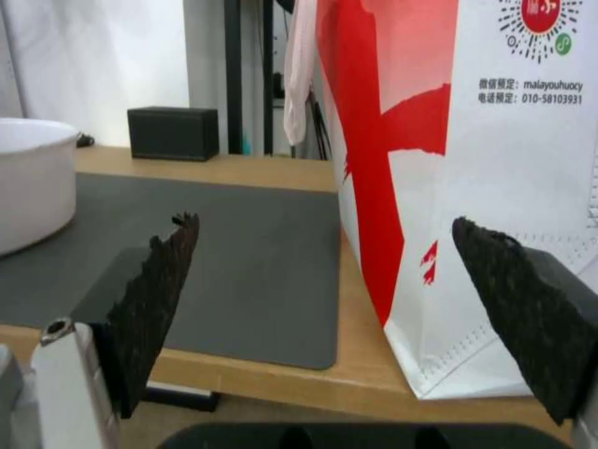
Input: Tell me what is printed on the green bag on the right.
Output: The bag is white and red rather than green, and it is printed with Chinese text, a phone number and a round red logo.
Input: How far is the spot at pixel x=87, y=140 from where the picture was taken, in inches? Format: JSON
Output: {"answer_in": 37}
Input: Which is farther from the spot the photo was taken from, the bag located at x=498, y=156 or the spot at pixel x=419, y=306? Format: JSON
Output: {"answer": "spot at pixel x=419, y=306"}
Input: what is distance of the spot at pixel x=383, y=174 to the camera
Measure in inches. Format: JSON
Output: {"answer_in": 9}
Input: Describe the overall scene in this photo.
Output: A wooden table holds a dark grey mat, with a round container at the left edge, a black box towards the back and a large printed bag on the right. Two dark, rough-edged gripper fingers reach in from the sides. Behind the table are a pale wall and some black upright posts.
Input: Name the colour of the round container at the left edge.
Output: The round container is white.
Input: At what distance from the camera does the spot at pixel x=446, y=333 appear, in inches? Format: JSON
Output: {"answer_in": 9}
